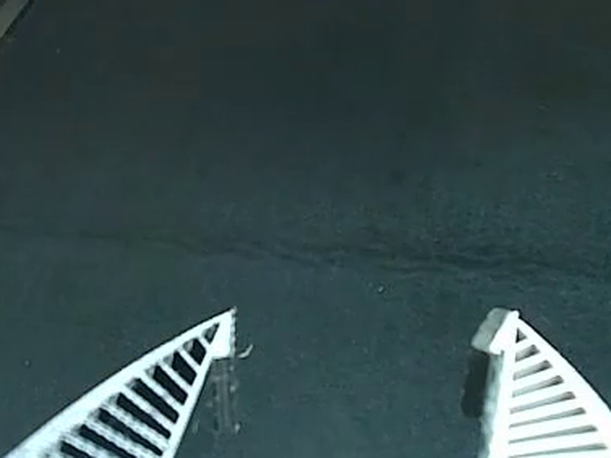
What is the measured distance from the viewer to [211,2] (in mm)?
562

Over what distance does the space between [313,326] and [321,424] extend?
5.2cm

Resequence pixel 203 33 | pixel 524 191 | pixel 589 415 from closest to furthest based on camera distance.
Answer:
pixel 589 415
pixel 524 191
pixel 203 33

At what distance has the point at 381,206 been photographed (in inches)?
15.66

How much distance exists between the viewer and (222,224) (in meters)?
0.431

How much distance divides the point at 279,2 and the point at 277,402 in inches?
12.02

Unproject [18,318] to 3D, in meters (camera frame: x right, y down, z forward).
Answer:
(-0.174, 0.054, 0.445)

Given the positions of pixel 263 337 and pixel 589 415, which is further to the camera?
pixel 263 337

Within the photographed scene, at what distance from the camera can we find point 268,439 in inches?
13.60

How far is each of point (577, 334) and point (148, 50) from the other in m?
0.382

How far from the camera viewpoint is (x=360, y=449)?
0.327 meters

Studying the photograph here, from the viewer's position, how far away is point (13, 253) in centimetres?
48.2

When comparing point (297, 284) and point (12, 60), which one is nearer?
point (297, 284)

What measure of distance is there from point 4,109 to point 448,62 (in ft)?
1.147

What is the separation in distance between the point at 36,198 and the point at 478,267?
31.1 cm

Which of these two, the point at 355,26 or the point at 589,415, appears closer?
the point at 589,415

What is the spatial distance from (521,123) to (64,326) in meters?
0.284

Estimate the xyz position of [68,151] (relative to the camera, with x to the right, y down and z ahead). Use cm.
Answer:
(-16.9, -5.6, 52.3)

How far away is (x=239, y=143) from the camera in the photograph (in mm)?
466

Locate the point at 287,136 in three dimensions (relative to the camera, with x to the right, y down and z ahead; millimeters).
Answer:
(-11, -57, 454)

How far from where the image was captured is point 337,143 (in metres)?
0.436

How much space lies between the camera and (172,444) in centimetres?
10.3

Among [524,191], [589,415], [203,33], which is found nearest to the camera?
[589,415]
